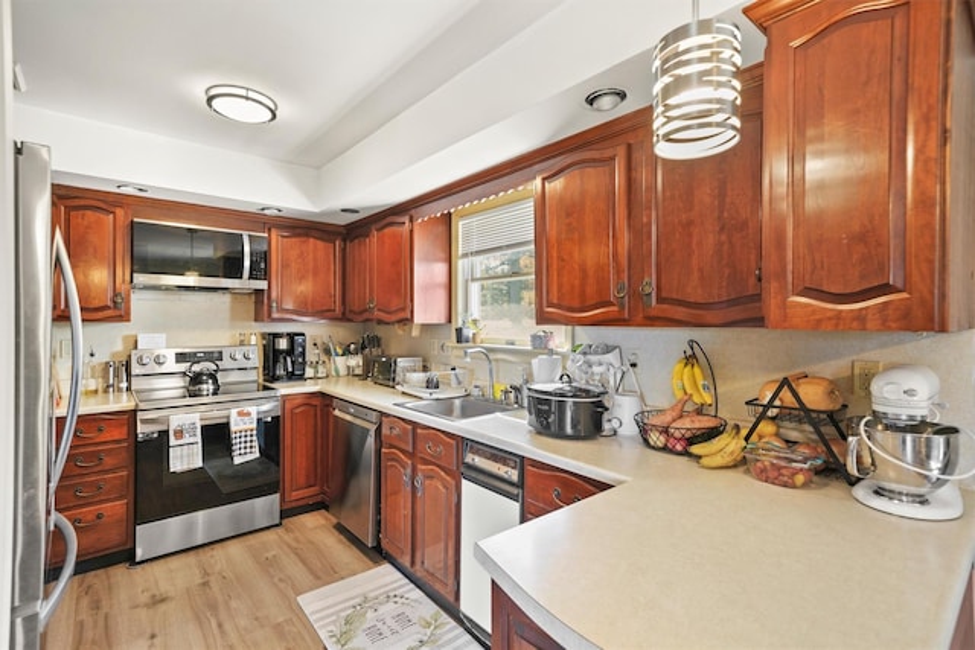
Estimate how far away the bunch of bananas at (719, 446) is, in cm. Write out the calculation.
Endpoints: (693, 456), (744, 430)
Physical span ≈ 18.7 cm
Span in the image = sqrt((744 - 693)^2 + (456 - 430)^2) = 57 px
Focal length ≈ 470 px
Depth = focal length * physical span / span in the image = 470 * 18.7 / 57 = 154.2 cm
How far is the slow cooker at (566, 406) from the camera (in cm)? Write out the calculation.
Endpoints: (526, 409), (608, 409)
Physical span ≈ 32.8 cm
Span in the image = 608 - 526 = 82 px
Depth = focal length * physical span / span in the image = 470 * 32.8 / 82 = 188.0 cm
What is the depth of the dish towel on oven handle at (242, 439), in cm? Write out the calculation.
Endpoints: (242, 407), (245, 462)
Physical span ≈ 35.3 cm
Span in the image = sqrt((245 - 242)^2 + (462 - 407)^2) = 55 px
Depth = focal length * physical span / span in the image = 470 * 35.3 / 55 = 301.7 cm
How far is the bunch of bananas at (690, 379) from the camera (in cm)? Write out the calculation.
Endpoints: (684, 354), (702, 405)
Physical span ≈ 21.8 cm
Span in the image = sqrt((702 - 684)^2 + (405 - 354)^2) = 54 px
Depth = focal length * physical span / span in the image = 470 * 21.8 / 54 = 189.7 cm
